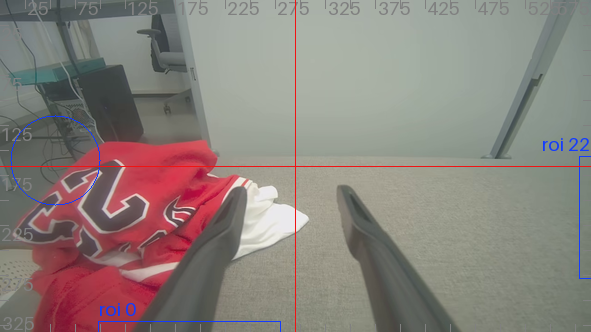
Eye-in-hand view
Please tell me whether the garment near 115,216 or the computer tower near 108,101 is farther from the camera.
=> the computer tower
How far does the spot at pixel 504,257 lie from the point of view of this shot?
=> 23 cm
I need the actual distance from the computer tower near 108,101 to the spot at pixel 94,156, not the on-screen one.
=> 125 cm
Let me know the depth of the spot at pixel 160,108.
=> 217 cm
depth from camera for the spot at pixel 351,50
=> 60 cm
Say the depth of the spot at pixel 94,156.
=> 20 cm
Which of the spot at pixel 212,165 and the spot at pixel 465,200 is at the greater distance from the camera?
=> the spot at pixel 465,200
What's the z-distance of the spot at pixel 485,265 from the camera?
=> 22 cm
